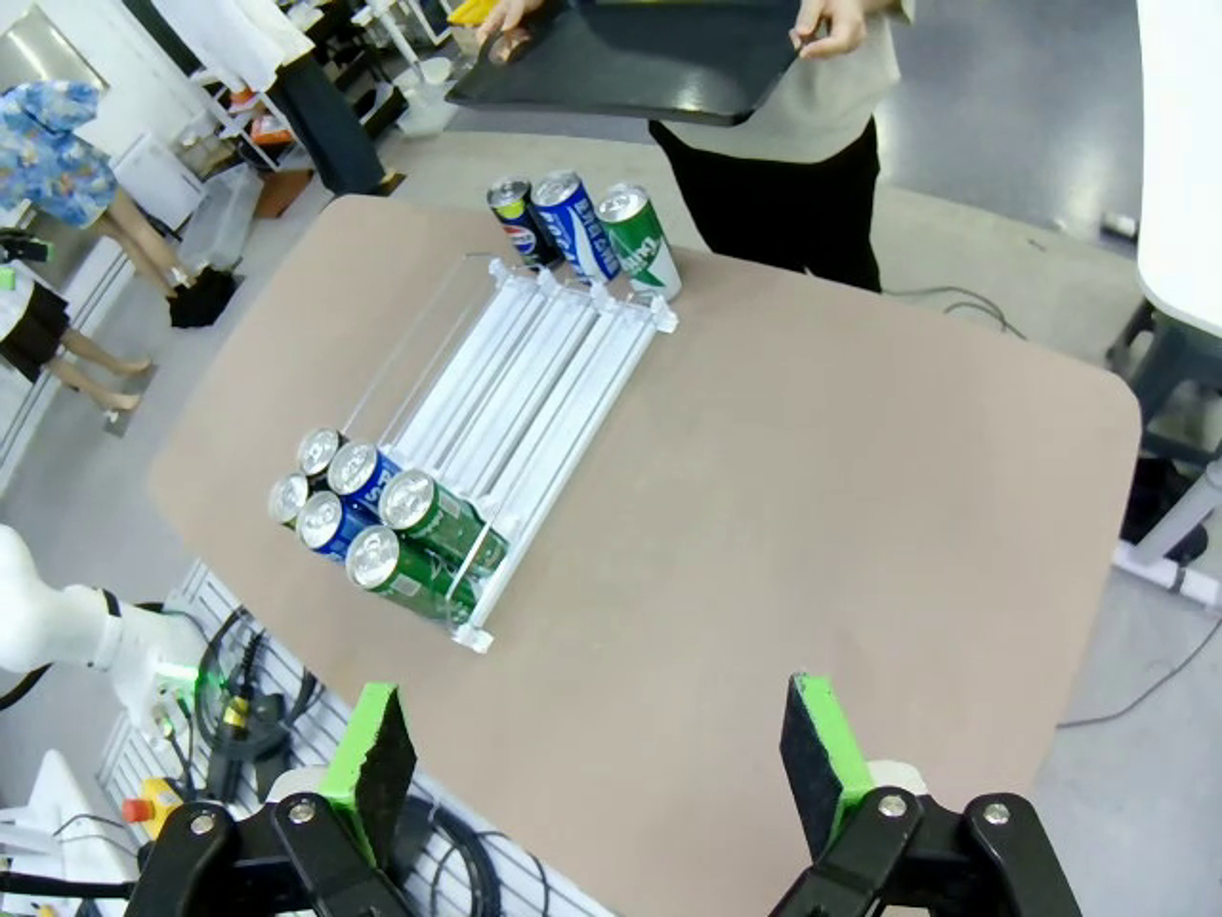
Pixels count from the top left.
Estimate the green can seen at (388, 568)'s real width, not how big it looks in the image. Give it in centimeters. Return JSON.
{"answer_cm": 4.7}
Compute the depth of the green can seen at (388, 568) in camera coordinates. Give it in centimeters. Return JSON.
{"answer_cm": 51.2}
